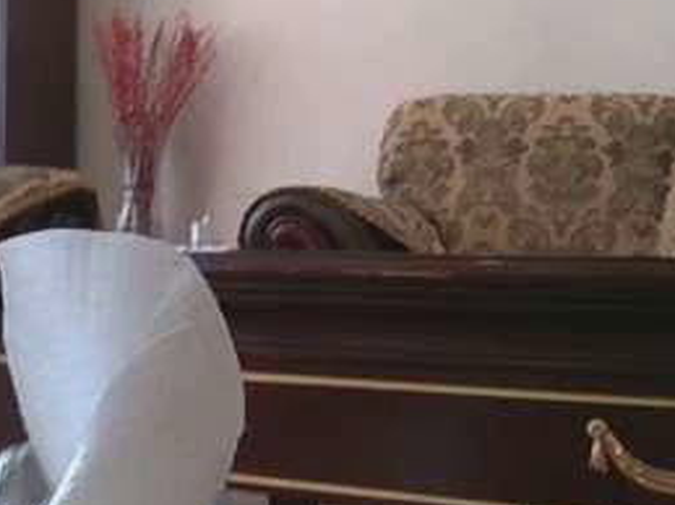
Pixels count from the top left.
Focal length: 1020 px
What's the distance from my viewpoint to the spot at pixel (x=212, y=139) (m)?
3.263 m
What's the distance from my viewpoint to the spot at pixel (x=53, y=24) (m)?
3.298 m
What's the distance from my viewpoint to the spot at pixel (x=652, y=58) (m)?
2.852 m
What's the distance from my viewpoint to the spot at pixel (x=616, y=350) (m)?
0.790 m
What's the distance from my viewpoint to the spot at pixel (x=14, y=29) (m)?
3.108 m
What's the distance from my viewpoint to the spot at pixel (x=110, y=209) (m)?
3.368 m
